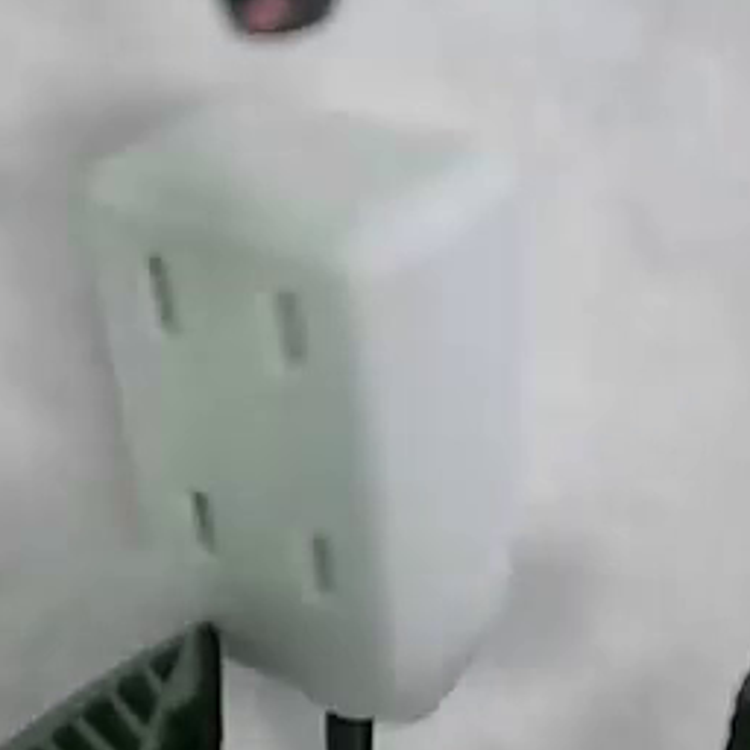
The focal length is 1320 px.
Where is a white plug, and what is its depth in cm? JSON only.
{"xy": [306, 265], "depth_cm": 9.9}
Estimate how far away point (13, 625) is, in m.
0.141
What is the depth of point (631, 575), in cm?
13.7
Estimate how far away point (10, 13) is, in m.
0.114
